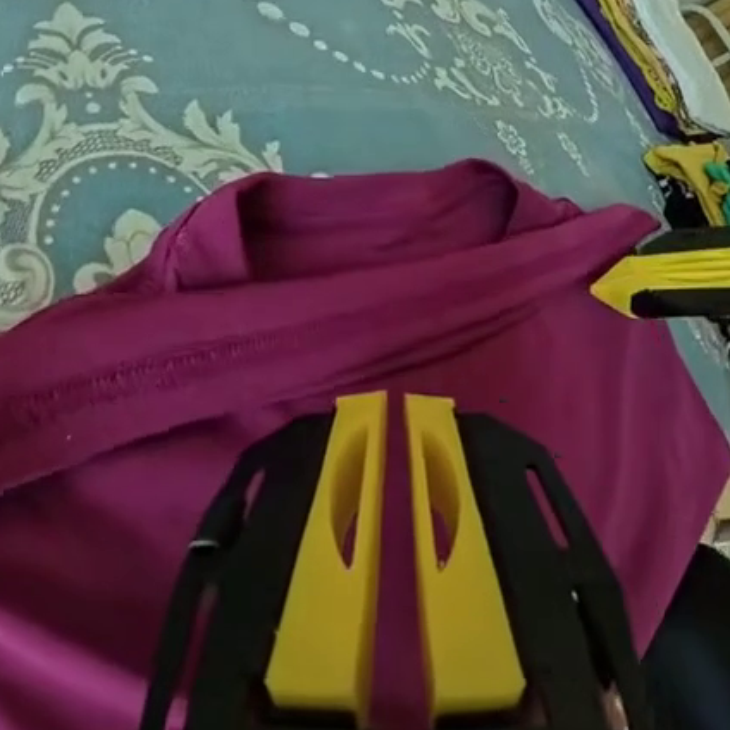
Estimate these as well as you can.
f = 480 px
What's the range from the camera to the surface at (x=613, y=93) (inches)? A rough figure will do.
28 inches.

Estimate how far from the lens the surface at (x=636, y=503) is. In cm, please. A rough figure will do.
33 centimetres.

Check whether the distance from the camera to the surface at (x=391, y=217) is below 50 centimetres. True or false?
True.

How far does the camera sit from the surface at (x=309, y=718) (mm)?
57 millimetres.

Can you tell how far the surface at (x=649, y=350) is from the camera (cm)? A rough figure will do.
41 centimetres.

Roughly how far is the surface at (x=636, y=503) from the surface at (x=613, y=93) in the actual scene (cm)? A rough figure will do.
73 centimetres.

